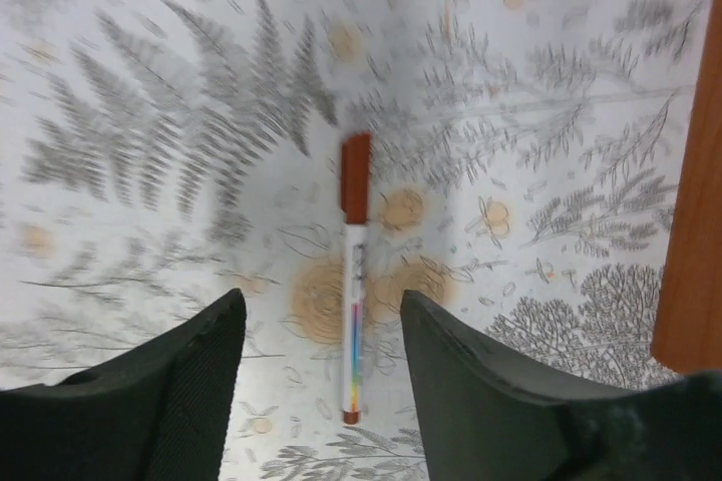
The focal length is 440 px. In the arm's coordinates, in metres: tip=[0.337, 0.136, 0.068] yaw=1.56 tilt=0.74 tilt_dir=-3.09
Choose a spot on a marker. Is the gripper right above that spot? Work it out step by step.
Marker: pixel (356, 145)
Spot straight below the gripper: (333, 265)
Error right in the image ≈ 0.010 m
Error up in the image ≈ 0.057 m
Image right, in the arm's axes = (cos(yaw), sin(yaw)) = (cos(1.56), sin(1.56)) = (0.011, 1.000)
Image up, in the arm's axes = (-sin(yaw), cos(yaw)) = (-1.000, 0.011)
Move = error right · image right + error up · image up = 0.010 · (0.011, 1.000) + 0.057 · (-1.000, 0.011) = (-0.057, 0.011) m
New position = tip + move = (0.337, 0.136) + (-0.057, 0.011) = (0.280, 0.147) m
Length of the move = √((-0.057)² + 0.011²) = 0.058 m
Lined up (within 0.02 m)? 0.058 ≥ 0.02, so no
